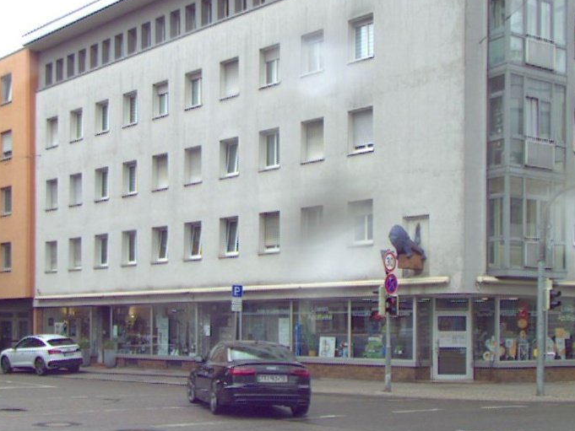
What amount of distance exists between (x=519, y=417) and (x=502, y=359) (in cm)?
1332

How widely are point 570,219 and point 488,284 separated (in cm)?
494

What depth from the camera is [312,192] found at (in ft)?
97.0

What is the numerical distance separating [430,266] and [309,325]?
5.65m

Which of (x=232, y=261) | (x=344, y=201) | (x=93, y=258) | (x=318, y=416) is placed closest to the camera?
(x=318, y=416)

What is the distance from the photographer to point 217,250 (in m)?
32.3

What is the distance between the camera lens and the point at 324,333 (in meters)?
29.7

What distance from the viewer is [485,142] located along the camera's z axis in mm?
27112

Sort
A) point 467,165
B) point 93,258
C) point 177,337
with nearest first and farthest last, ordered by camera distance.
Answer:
point 467,165 → point 177,337 → point 93,258

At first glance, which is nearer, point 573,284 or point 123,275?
point 573,284

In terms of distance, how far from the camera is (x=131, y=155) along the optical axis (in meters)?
36.5

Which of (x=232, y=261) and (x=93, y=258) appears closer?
(x=232, y=261)

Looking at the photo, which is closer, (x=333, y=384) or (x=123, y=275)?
(x=333, y=384)

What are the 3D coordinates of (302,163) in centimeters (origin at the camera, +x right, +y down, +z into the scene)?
(46, -172, 2992)

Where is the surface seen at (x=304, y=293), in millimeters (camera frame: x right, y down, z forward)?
(580, 2738, 30675)

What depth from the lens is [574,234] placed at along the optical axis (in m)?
29.9

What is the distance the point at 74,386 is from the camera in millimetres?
19918

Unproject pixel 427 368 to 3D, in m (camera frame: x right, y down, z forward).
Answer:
(4.49, 4.79, 27.54)

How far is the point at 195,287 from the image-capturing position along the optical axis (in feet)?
108

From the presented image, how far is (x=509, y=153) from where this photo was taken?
26.8 metres

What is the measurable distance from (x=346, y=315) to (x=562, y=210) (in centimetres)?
770

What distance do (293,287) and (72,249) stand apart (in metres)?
14.0

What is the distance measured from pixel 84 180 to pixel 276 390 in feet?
82.7
